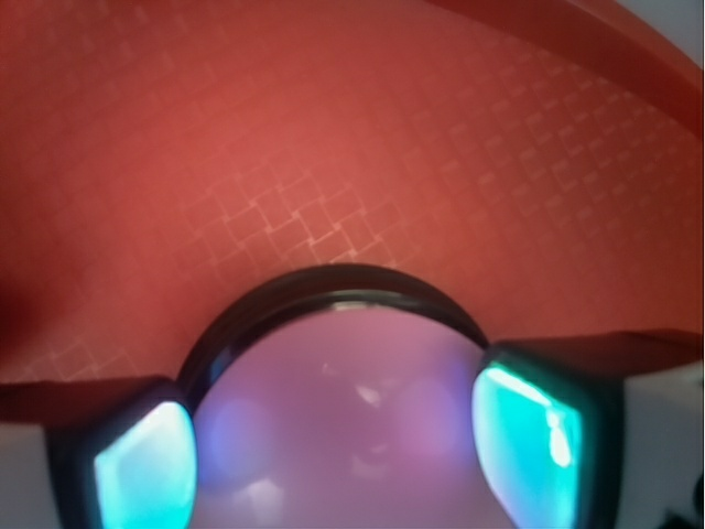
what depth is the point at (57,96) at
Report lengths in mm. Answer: 91mm
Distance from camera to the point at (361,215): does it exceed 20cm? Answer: No
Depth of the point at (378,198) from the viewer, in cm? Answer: 10.7cm
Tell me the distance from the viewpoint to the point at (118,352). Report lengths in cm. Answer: 9.5cm
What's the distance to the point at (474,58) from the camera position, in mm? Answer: 112mm
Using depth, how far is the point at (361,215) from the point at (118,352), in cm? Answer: 7.7cm
